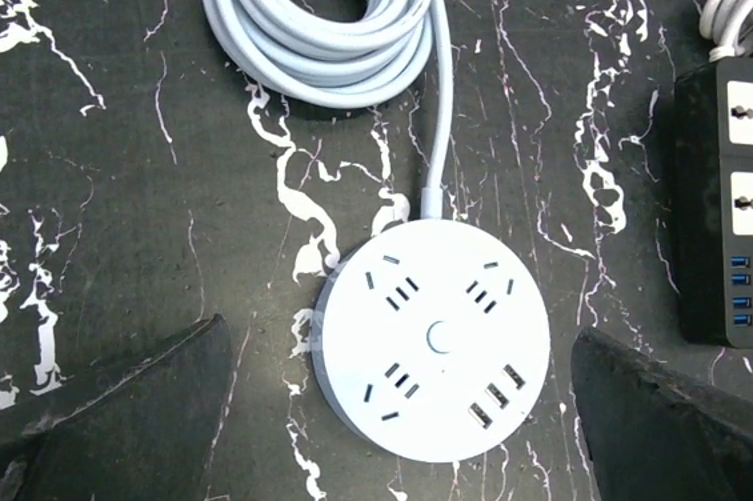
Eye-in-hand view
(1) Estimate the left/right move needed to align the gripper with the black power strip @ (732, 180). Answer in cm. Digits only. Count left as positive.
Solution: -17.7
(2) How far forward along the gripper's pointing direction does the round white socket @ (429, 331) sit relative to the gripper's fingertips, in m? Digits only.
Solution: 0.059
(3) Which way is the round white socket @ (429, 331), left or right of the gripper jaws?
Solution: right
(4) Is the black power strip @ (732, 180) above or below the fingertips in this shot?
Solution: above
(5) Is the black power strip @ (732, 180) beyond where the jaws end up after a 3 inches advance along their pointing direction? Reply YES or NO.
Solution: YES
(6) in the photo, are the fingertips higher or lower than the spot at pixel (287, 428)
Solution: higher
